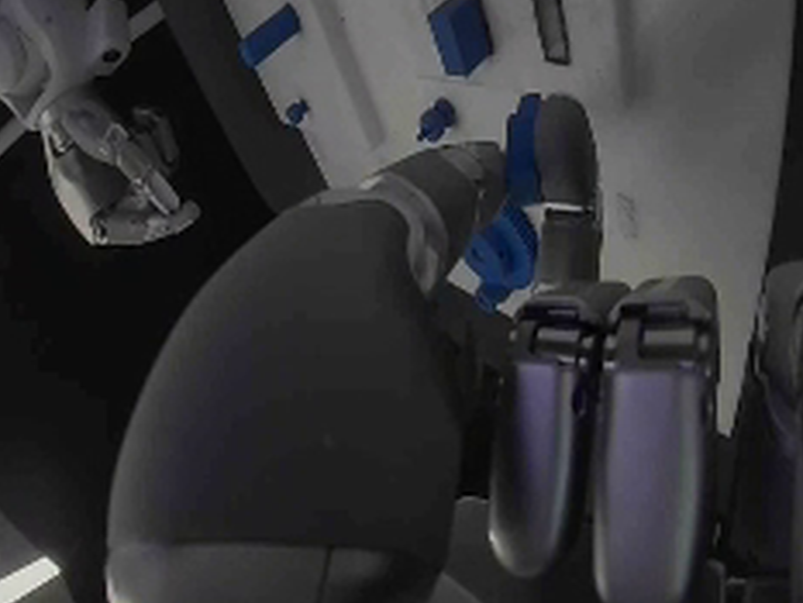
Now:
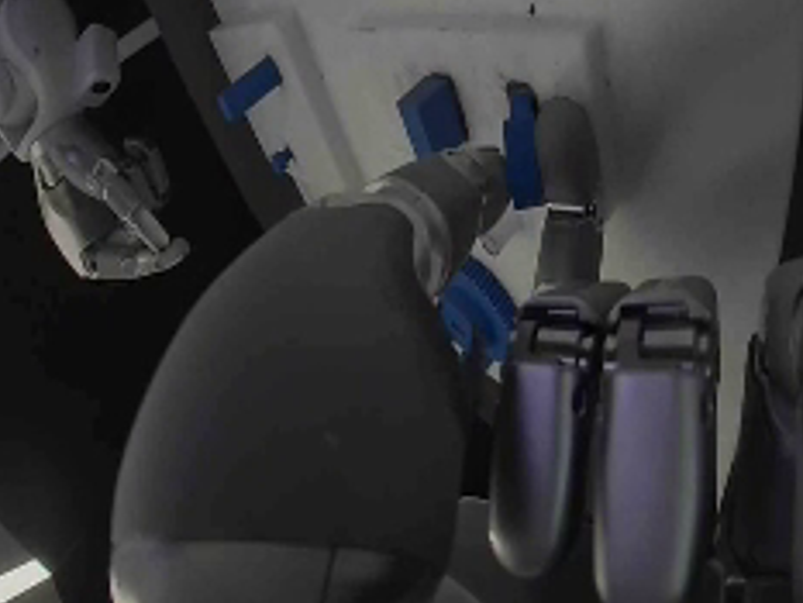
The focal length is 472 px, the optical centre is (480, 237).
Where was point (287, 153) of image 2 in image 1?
[302, 105]
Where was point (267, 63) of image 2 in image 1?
[285, 11]
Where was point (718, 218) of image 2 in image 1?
[729, 99]
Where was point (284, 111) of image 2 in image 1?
[301, 58]
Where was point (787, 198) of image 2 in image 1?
[790, 70]
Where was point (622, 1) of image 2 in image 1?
out of view
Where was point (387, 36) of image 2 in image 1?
out of view
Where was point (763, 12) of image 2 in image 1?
out of view
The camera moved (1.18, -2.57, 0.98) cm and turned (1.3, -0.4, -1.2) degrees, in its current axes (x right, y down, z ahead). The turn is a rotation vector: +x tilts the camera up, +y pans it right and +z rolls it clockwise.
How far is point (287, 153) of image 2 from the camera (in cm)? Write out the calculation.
In image 1: (302, 105)
Lens distortion: too large to triangulate
Estimated depth ≈ 32.3 cm
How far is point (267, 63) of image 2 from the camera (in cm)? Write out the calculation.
In image 1: (285, 11)
Lens distortion: too large to triangulate
Estimated depth ≈ 25.6 cm
